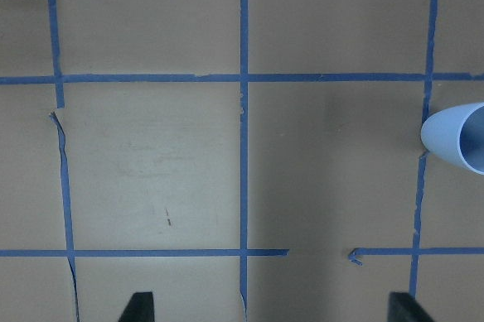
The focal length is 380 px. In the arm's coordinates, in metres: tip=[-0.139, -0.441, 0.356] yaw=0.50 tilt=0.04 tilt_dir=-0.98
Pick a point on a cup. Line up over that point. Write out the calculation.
Cup: at (471, 149)
Spot straight below the gripper: (246, 167)
Error right in the picture ≈ 0.284 m
Error up in the picture ≈ 0.025 m
Picture right, in the arm's axes = (cos(yaw), sin(yaw)) = (cos(0.50), sin(0.50)) = (0.878, 0.479)
Picture up, in the arm's axes = (-sin(yaw), cos(yaw)) = (-0.479, 0.878)
Move = error right * picture right + error up * picture up = 0.284 * (0.878, 0.479) + 0.025 * (-0.479, 0.878) = (0.237, 0.158) m
Target = tip + move = (-0.139, -0.441) + (0.237, 0.158) = (0.098, -0.283) m
Distance to move = sqrt(0.237^2 + 0.158^2) = 0.285 m
Already lined up (within 0.02 m)? 0.285 >= 0.02, so no
